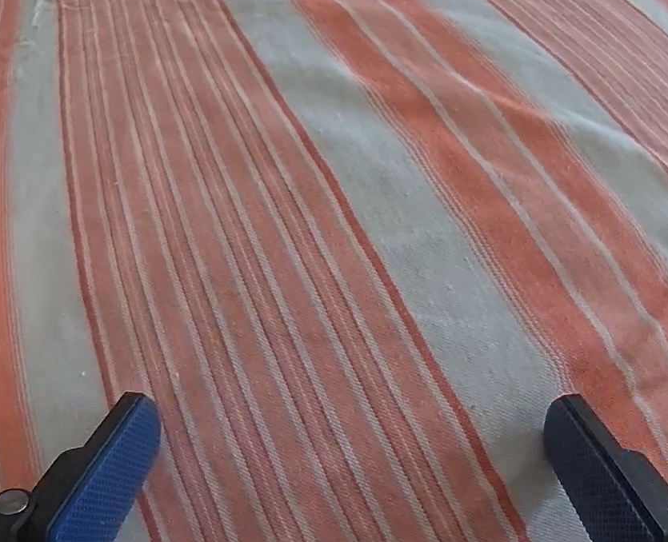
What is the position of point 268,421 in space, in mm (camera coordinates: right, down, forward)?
(-16, 37, 116)

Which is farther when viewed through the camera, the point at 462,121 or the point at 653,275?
the point at 462,121

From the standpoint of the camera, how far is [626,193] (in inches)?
5.49

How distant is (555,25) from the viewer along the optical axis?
182mm

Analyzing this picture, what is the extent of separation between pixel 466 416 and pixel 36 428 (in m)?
0.12

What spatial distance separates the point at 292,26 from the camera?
0.19 m

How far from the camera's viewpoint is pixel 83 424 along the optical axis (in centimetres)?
11.7

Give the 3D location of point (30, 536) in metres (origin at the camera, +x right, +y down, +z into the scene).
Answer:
(-0.049, 0.043, 0.061)

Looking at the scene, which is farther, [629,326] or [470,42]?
[470,42]

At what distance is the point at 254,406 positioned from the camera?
11.8 cm

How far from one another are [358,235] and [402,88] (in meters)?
0.06

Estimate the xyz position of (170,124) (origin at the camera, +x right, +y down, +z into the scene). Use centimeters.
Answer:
(-5.9, -5.2, 16.4)

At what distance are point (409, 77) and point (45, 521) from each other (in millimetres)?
169

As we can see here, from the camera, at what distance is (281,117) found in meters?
0.16

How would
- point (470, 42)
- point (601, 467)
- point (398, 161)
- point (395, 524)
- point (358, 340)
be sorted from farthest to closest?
point (470, 42), point (398, 161), point (358, 340), point (395, 524), point (601, 467)

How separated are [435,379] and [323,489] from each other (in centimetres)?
3.8

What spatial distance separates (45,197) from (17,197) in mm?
15

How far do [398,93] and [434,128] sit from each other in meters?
0.02

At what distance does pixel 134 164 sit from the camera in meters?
0.16

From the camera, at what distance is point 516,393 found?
0.11 m

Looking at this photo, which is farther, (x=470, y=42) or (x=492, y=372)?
(x=470, y=42)

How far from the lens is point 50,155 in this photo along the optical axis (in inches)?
6.43

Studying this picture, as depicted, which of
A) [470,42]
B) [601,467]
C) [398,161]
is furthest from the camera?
[470,42]
